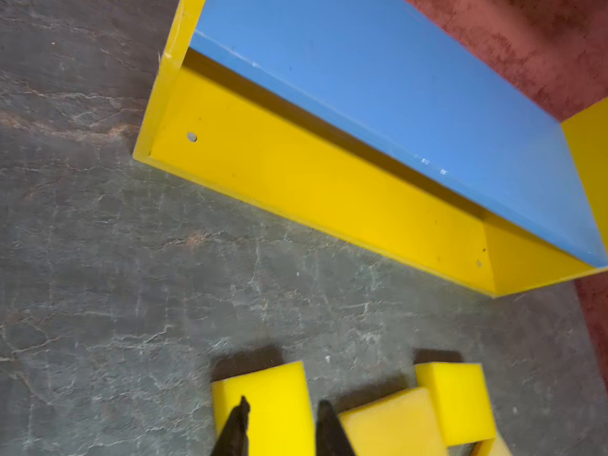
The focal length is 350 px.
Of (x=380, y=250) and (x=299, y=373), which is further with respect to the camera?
(x=380, y=250)

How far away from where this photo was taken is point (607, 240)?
43.0 cm

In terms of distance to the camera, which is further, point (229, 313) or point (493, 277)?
point (493, 277)

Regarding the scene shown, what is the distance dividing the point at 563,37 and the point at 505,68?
0.077 meters

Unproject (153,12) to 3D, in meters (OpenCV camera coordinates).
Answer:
(-0.164, -0.218, 0.369)

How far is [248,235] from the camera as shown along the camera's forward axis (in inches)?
13.31

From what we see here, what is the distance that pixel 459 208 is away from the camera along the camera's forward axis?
1.792ft

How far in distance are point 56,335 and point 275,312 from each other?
6.72 inches

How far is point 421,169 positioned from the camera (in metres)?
0.291

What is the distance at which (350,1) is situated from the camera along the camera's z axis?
1.020ft

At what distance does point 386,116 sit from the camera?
27.7cm

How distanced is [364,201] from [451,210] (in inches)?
6.88

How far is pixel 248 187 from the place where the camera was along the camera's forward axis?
0.342 metres

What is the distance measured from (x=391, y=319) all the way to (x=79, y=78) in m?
0.383

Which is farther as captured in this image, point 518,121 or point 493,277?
point 493,277

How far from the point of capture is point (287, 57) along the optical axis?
23.5cm

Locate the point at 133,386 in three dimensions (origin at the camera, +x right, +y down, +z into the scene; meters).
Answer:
(-0.120, 0.104, 0.243)

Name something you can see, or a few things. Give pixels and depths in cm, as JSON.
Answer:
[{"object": "yellow sponge", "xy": [275, 430], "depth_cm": 26.1}]
